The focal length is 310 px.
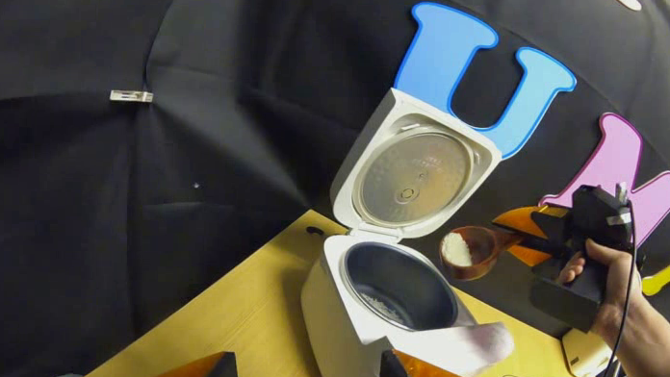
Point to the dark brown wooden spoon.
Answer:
[470, 251]

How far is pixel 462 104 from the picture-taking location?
53.7cm

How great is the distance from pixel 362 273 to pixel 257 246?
18.61 inches

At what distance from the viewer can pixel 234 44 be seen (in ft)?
1.950

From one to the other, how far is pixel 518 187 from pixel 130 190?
83.6 cm

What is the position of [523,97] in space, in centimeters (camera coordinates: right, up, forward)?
(35.5, 20.4, 48.3)

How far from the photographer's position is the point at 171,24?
0.486 m

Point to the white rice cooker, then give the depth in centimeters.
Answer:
[371,338], 29.6 centimeters

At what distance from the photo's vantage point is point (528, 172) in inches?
21.43

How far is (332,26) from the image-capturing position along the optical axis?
0.547 metres

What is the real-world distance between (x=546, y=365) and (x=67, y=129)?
1.271 m

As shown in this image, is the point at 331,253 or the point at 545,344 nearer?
the point at 331,253

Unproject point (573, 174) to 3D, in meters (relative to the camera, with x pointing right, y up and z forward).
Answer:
(0.496, 0.051, 0.502)

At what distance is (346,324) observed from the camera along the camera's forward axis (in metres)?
0.320

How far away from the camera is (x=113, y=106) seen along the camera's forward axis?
0.465 m

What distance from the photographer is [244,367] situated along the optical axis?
1.062ft

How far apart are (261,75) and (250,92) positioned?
5.3 centimetres

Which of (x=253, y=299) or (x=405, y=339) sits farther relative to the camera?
(x=253, y=299)
